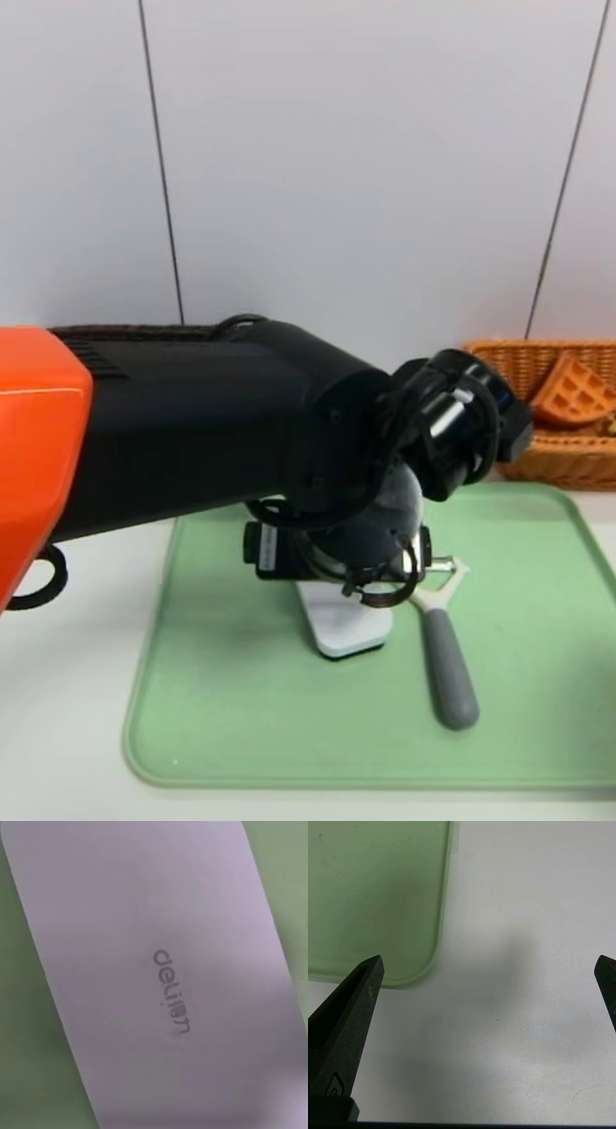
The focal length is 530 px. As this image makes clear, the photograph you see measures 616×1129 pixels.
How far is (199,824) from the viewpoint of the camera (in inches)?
5.56

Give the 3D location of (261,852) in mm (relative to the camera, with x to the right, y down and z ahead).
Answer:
(33, -38, 167)

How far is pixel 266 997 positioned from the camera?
14.0cm

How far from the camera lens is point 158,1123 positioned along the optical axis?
5.56 inches

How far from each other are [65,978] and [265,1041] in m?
0.056

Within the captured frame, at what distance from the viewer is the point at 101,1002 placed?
138mm

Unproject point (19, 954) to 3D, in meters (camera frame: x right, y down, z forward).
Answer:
(-0.043, -0.007, 0.167)

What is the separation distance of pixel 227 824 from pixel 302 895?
0.041 metres

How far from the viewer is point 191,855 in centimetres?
14.0

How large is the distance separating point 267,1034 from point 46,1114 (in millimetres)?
78

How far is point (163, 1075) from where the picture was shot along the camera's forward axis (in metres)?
0.139

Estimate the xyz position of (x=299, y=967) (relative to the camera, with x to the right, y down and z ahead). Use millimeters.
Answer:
(46, -2, 169)

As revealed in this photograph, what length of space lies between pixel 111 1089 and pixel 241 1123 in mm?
37

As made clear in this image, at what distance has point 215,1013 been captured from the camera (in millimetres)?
138

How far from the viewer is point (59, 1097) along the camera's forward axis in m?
0.169

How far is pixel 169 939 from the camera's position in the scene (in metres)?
0.138
